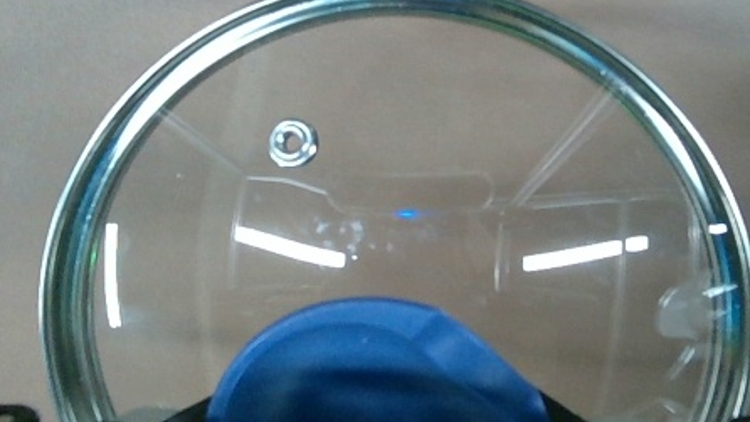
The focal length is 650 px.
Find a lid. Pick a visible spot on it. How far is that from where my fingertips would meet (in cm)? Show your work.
Where the fingertips would meet: pixel (394, 386), depth: about 16.4 cm
Lid: pixel (427, 142), depth: about 29.9 cm
Forward = object depth - fingertip depth = 29.9 - 16.4 = 13.5 cm
Right of the fingertips: about 0.7 cm
Down from the fingertips: about -6.1 cm
Total distance = sqrt(forward^2 + right^2 + down^2) = sqrt(13.5^2 + 0.7^2 + (-6.1)^2) = 14.8 cm
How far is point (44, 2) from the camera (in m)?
0.286
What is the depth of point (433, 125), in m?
0.297
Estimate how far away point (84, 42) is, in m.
0.290
